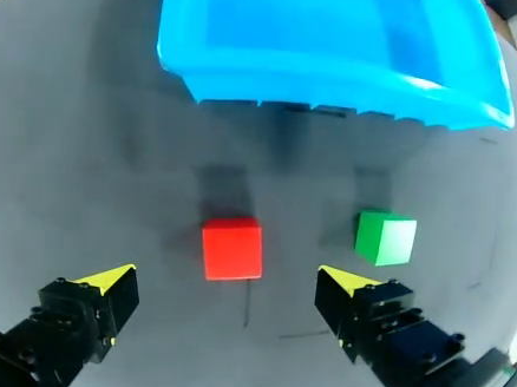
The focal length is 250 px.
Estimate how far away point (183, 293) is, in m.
0.151
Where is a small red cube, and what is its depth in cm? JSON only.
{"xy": [231, 241], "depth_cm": 12.3}
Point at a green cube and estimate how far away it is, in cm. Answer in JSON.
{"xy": [384, 233], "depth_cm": 12.0}
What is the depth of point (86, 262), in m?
0.152
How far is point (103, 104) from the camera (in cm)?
15.0
